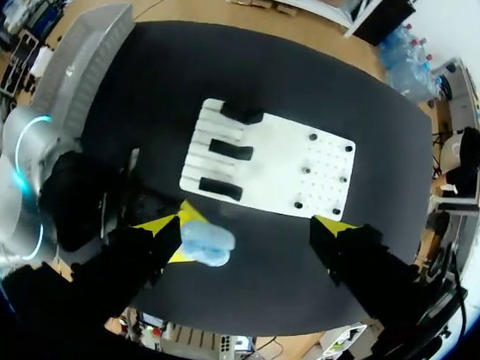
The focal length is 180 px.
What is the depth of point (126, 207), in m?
0.143
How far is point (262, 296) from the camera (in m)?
0.275
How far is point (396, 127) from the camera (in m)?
0.347
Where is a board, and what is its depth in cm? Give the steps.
Position in the image: (290, 170)
Opposite edges: (257, 209), (282, 118)
Span in the image = √((282 − 257)² + (209 − 118)²) = 94 px
Physical span ≈ 16.0 cm
Distance = focal length × physical span / span in the image = 180 × 16.0 / 94 = 30.6 cm
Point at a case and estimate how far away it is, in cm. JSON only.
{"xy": [207, 243], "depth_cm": 13.9}
